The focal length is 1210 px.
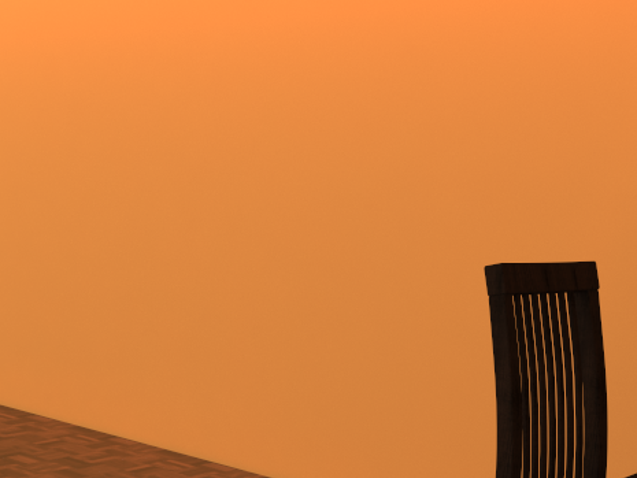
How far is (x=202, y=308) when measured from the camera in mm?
3781

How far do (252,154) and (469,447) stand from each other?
1094 millimetres

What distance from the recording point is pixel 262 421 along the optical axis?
3637 mm

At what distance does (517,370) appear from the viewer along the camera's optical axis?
182 centimetres

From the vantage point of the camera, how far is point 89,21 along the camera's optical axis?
4079mm

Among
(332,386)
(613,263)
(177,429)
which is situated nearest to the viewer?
(613,263)

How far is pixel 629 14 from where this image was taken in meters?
2.96

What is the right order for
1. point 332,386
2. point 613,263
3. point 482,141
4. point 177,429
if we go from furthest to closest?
point 177,429, point 332,386, point 482,141, point 613,263

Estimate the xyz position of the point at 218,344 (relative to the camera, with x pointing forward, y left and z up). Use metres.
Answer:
(3.74, 0.31, -0.33)

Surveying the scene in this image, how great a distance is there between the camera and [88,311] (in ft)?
13.4

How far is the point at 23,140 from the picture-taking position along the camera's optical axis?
4.29 m

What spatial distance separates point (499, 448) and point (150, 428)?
2.28m

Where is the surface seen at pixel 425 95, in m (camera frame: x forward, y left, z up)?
(3.29, -0.28, 0.38)

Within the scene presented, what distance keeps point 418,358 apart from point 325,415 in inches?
14.4

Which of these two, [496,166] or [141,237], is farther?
[141,237]

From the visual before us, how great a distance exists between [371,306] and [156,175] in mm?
921

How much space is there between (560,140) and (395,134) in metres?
0.49

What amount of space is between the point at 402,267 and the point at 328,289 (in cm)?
26

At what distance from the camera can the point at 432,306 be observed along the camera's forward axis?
3.28 meters

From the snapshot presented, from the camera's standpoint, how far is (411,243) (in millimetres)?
3320

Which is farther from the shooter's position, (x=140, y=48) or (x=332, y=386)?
(x=140, y=48)

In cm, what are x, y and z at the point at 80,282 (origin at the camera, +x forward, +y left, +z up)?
(412, 82, -15)

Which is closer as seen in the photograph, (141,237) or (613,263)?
(613,263)
